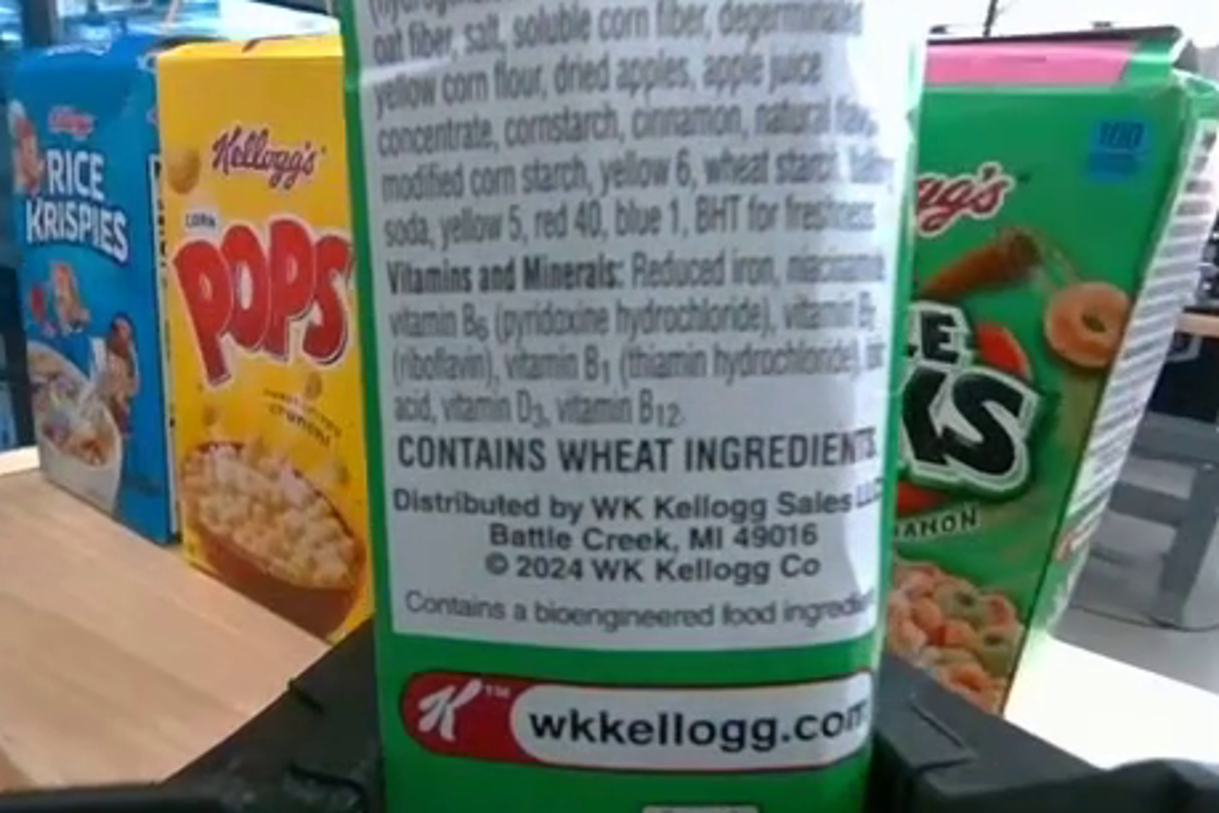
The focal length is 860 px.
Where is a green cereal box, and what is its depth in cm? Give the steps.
Pixel: (628, 391)
Endpoints: (378, 470), (883, 470)
Apparent span = 883 - 378 = 505 px
Physical span ~ 3.7 cm
Depth = focal length * physical span / apparent span = 860 * 3.7 / 505 = 6.3 cm
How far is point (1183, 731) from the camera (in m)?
0.18
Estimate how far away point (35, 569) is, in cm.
21.5
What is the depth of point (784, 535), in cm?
6.0
